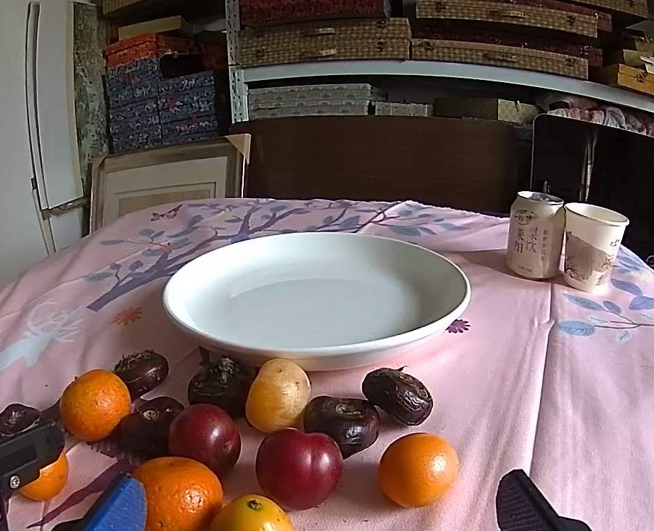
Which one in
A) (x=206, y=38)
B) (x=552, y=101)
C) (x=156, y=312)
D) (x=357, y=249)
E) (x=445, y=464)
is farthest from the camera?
(x=206, y=38)

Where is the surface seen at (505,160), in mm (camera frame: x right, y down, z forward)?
(504, -319, 1160)

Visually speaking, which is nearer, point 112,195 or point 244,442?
point 244,442

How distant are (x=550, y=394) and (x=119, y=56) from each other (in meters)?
1.82

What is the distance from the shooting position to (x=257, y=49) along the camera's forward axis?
1268mm

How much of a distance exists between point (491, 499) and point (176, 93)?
162.5cm

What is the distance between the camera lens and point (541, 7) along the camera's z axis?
990mm

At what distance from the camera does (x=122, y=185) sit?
1459mm

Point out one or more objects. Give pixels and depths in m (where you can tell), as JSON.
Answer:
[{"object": "drink can", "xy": [536, 233], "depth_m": 0.431}, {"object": "paper cup", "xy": [592, 246], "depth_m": 0.391}, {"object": "white plate", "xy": [435, 317]}]

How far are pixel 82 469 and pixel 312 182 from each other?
3.968 ft

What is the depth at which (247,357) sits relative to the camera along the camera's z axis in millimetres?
264

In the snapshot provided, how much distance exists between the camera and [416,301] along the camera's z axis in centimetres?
38.4

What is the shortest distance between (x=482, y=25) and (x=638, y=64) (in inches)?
18.84

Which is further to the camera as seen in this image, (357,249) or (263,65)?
(263,65)

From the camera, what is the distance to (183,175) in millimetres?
1398

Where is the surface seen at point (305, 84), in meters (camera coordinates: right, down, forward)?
(-0.069, -0.600, 1.351)

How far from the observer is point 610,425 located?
21.9cm

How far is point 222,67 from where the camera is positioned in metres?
1.41
